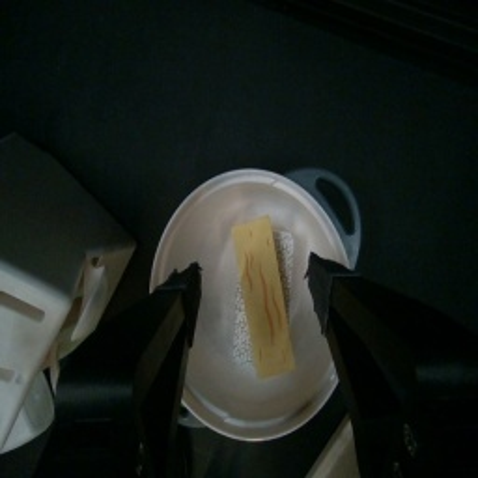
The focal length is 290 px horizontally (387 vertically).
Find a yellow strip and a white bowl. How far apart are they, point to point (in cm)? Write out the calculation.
Yellow strip: at (266, 295), depth ≈ 19.6 cm
White bowl: at (210, 224), depth ≈ 20.8 cm
Offset across the image ≈ 5.3 cm
Depth offset = 20.8 − 19.6 = 1.2 cm
Straight-line distance = √(offset across the image² + depth offset²) = √(5.3² + 1.2²) = 5.4 cm
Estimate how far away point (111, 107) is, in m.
0.24
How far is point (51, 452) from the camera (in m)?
0.07
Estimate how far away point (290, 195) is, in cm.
18.6
